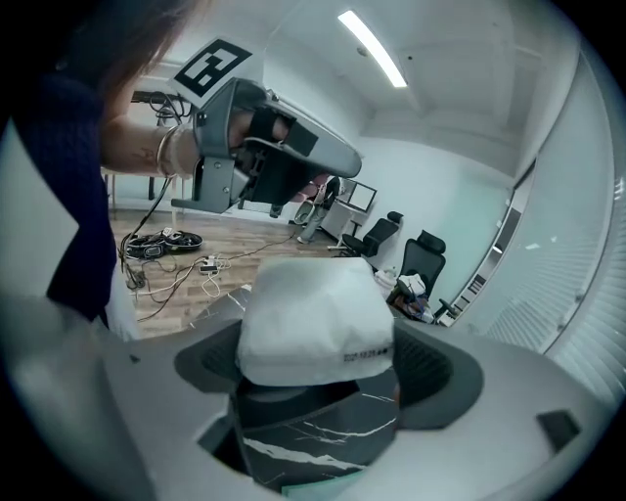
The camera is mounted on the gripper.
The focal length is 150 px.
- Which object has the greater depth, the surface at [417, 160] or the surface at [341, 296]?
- the surface at [417, 160]
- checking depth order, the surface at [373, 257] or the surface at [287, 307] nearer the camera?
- the surface at [287, 307]
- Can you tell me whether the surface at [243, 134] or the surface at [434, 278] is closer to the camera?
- the surface at [243, 134]
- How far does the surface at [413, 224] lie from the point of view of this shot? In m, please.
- 2.16 metres
